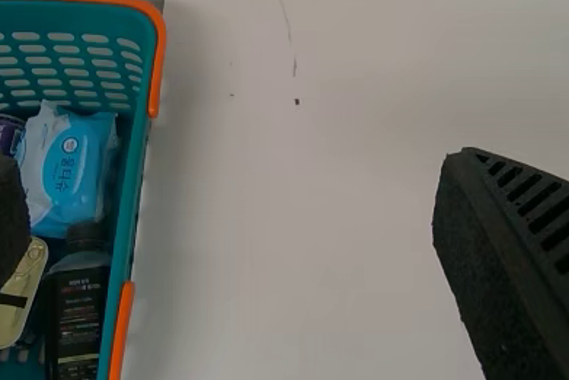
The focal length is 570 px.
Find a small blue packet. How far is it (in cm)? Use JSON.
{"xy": [64, 152], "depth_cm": 59.3}
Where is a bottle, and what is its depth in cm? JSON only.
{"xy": [77, 280], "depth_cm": 50.0}
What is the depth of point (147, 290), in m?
0.42
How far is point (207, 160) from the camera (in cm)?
47.2
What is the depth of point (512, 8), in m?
0.55
